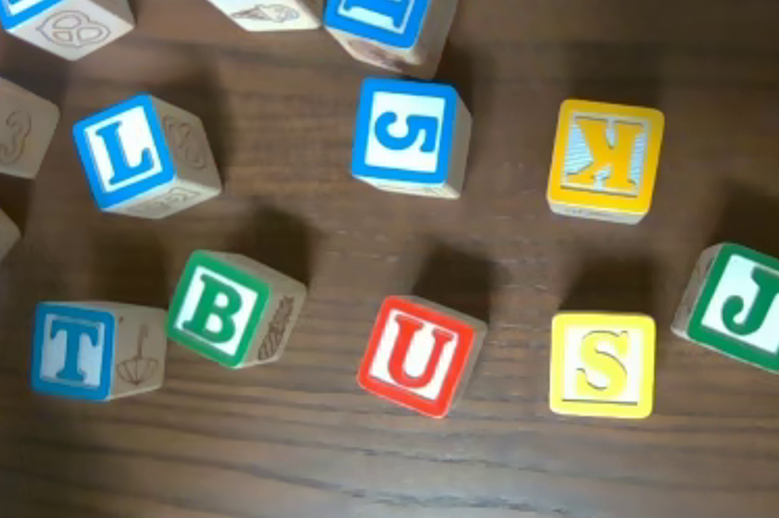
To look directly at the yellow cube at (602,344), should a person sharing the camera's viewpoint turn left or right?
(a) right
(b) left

(a) right

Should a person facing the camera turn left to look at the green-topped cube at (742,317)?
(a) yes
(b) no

(a) yes

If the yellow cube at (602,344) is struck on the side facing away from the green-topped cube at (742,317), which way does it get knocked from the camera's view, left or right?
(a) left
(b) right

(b) right

